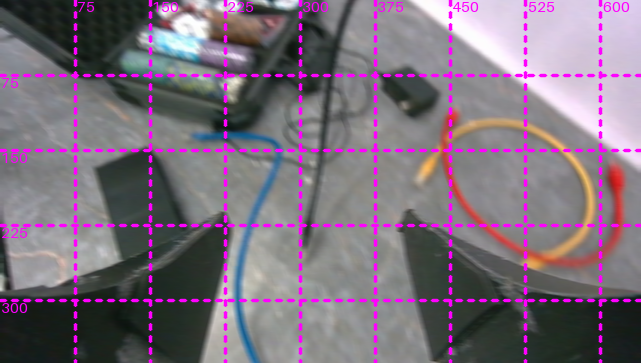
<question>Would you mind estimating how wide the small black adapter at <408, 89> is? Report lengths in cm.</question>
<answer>5</answer>
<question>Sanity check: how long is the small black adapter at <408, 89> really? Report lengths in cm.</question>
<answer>8</answer>
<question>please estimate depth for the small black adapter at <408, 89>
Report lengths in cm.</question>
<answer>45</answer>
